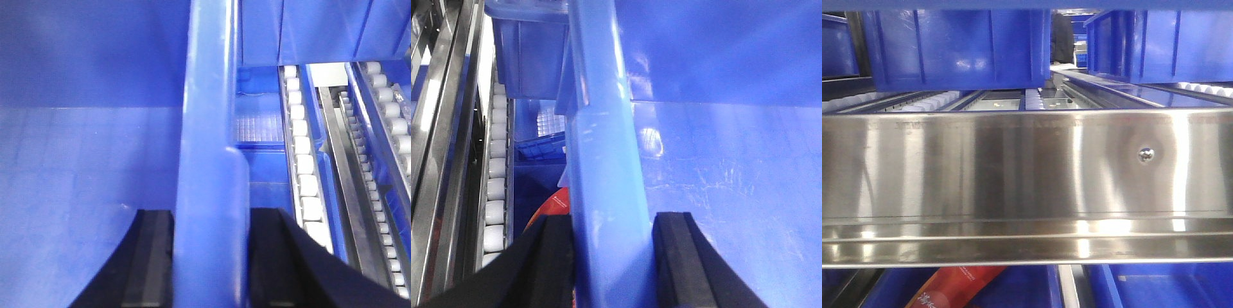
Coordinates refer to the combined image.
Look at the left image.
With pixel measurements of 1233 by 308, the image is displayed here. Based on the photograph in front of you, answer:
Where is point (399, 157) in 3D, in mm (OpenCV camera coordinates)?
(282, 19, 456)

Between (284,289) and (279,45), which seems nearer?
(284,289)

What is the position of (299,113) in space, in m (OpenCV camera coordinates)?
(0.159, -0.049, 0.522)

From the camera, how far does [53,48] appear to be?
23.9 centimetres

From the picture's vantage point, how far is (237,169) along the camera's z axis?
0.329 ft

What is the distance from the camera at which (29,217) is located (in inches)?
10.93

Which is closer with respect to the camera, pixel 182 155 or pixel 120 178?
pixel 182 155

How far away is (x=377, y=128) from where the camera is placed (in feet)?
1.67

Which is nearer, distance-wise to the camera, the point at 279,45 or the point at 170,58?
the point at 170,58

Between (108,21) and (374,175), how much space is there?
98.7 cm

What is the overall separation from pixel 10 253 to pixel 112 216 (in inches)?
3.54

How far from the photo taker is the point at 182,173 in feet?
0.33

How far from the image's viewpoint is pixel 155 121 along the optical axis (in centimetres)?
30.9

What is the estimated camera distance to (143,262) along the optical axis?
8.4 cm

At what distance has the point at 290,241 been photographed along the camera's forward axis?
0.09m

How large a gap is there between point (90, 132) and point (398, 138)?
16.77 inches

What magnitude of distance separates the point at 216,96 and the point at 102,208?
0.20 metres
